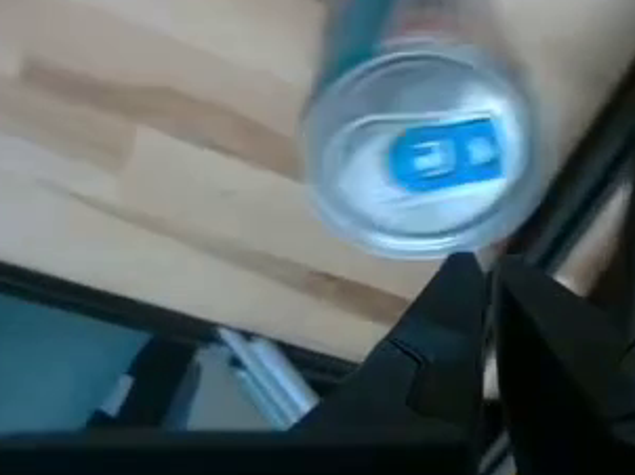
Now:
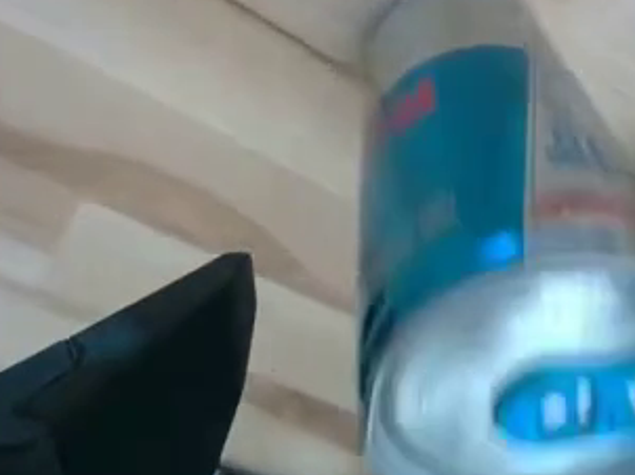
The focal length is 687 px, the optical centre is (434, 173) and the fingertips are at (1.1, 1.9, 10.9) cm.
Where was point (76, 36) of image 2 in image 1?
out of view
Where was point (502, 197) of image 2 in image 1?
[379, 26]
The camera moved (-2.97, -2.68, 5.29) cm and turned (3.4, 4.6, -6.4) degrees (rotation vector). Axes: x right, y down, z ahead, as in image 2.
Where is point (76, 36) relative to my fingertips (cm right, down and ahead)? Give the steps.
Same point in image 1: out of view, so can't triangulate
Depth by eye ≈ 19.7 cm
Right of the camera ≈ -10.4 cm
Down from the camera ≈ -4.0 cm
Offset = (right, down, depth) - fingertips = (-10.4, -4.0, 19.7) - (1.1, 1.9, 10.9) = (-11.5, -5.9, 8.8) cm
If I closed now, would that point be between the fingertips? no
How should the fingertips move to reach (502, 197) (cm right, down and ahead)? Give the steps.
Same point in image 1: (379, 26)
Lens distortion: small
With the camera's turn undone = (379, 26) rotated by (-3.4, -4.6, 6.4) degrees = (339, 59)
Disparity in x = 339 - 502 = -163 px
Pixels from centre = 339 - 434 = -95 px
Depth = (focal length · move right - pixels from centre · move ahead) / disparity = (687 · (-2.97) - (-95) · 5.29) / (-163) = (-2040.39 - (-502.55)) / (-163) = -1537.84 / (-163) = 9.4 cm
Right of the camera = (x - centre x) · depth / focal length = (502 - 434) · 9.4 / 687 = 0.9 cm
Down from the camera = (y - centre y) · depth / focal length = (197 - 173) · 9.4 / 687 = 0.3 cm
Offset = (right, down, depth) - fingertips = (0.9, 0.3, 9.4) - (1.1, 1.9, 10.9) = (-0.2, -1.6, -1.5) cm
If I closed now, would that point be between the fingertips? no
